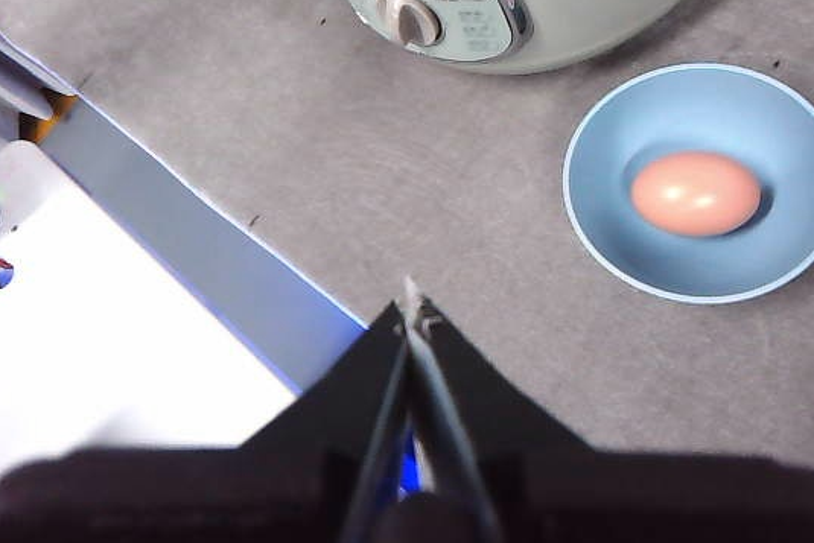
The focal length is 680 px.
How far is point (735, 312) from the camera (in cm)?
34.3
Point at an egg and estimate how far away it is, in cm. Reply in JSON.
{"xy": [693, 192], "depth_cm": 33.4}
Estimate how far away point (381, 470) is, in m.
0.093
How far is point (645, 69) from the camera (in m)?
0.410
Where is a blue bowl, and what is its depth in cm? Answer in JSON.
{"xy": [737, 113], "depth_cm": 34.9}
